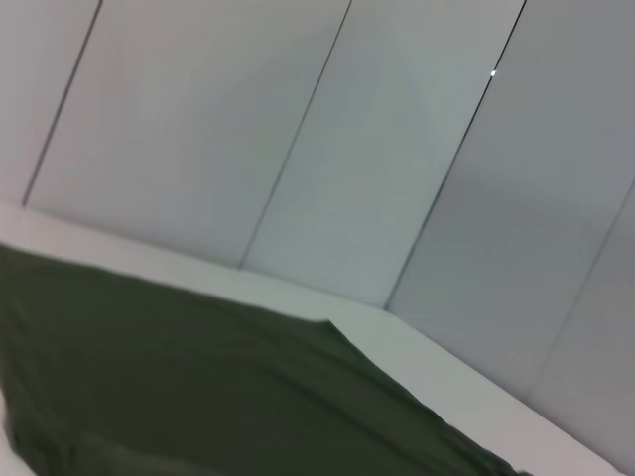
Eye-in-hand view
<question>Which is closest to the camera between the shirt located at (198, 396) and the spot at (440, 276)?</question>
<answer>The shirt located at (198, 396)</answer>
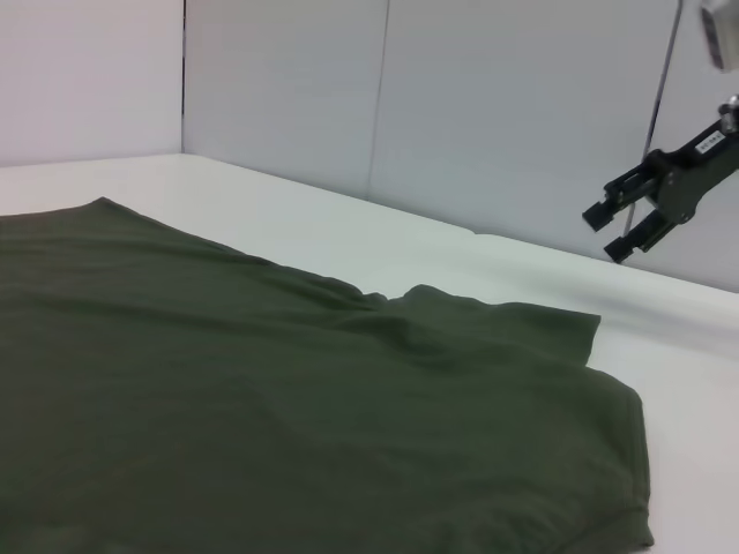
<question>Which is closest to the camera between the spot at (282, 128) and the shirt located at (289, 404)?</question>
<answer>The shirt located at (289, 404)</answer>
